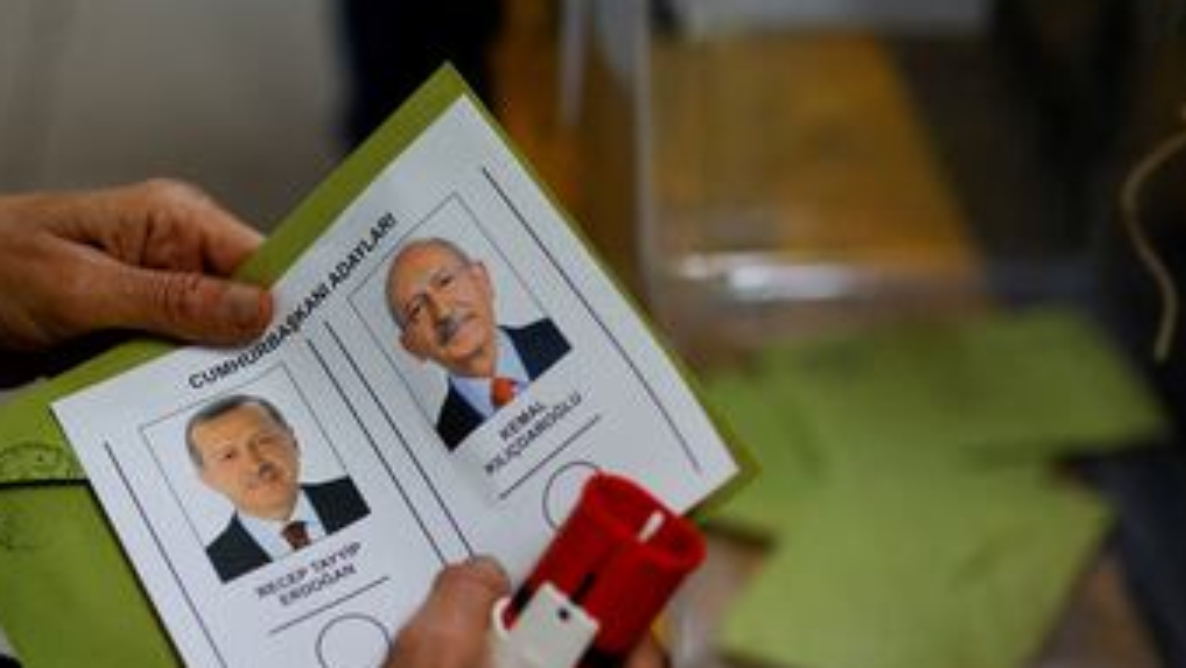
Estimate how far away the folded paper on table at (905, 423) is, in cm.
150.1
